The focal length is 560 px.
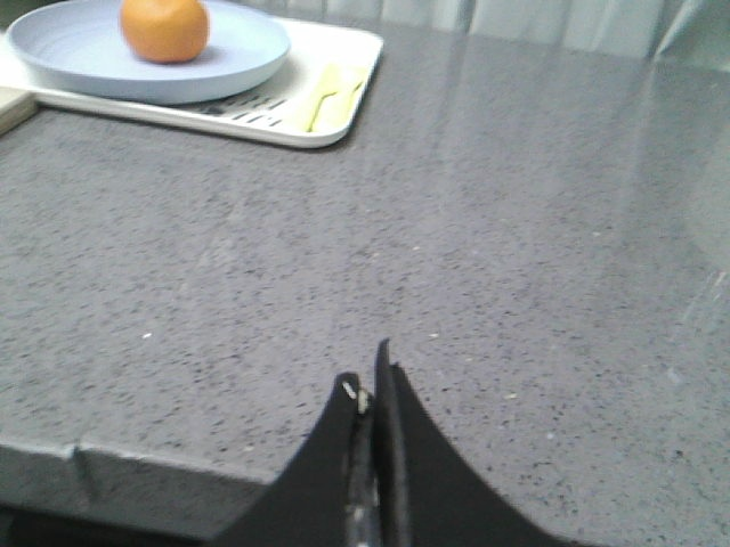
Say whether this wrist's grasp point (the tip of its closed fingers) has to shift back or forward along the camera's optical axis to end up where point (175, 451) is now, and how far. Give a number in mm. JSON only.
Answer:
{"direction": "forward", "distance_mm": 92}

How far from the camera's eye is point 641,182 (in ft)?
1.388

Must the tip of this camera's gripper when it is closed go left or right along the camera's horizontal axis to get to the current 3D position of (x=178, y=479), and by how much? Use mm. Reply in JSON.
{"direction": "left", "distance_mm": 70}

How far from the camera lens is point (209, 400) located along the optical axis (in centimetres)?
22.8

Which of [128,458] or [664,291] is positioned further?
[664,291]

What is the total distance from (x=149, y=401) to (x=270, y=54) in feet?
1.243

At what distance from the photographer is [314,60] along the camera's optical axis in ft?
1.839

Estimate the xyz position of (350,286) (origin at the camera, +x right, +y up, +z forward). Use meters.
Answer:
(-0.006, -0.014, 0.294)

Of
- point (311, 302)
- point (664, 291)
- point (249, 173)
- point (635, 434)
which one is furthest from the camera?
point (249, 173)

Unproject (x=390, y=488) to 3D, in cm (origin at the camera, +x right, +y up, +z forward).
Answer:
(0.4, -3.2, 7.8)

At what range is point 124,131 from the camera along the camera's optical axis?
408 mm

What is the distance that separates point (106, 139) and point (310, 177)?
5.75 inches

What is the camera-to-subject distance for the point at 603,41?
672 millimetres

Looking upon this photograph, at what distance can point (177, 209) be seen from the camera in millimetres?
336

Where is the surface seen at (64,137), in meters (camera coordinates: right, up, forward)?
(-0.205, 0.085, 0.391)

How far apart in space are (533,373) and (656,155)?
0.298 metres

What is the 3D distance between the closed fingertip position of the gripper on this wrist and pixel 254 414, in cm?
12.1

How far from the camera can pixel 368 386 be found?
103mm

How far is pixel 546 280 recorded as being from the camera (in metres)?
0.315

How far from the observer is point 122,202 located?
33.5 centimetres

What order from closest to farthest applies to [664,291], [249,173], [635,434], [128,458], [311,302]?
1. [128,458]
2. [635,434]
3. [311,302]
4. [664,291]
5. [249,173]

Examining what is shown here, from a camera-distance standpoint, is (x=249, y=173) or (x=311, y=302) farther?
(x=249, y=173)

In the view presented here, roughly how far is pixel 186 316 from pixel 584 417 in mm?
183

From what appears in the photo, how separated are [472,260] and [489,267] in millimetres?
10

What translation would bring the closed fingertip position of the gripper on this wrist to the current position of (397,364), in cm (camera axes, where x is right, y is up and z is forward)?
(1.3, -1.5, 13.6)

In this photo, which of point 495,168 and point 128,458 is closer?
point 128,458

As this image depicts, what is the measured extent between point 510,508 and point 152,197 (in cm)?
31.7
